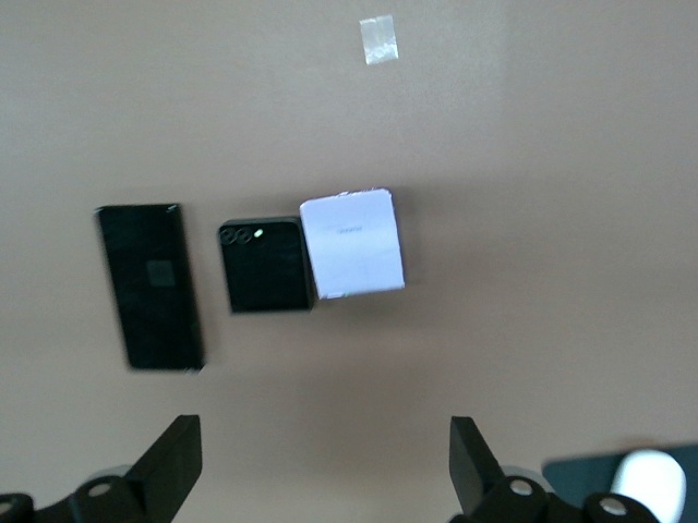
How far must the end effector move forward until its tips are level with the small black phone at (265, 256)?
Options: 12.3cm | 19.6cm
19.6cm
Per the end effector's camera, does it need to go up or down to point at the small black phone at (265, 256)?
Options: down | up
up
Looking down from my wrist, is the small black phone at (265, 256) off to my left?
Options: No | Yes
Yes
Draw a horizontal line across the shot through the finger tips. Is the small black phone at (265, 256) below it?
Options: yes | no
no
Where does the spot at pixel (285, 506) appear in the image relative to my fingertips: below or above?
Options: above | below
below
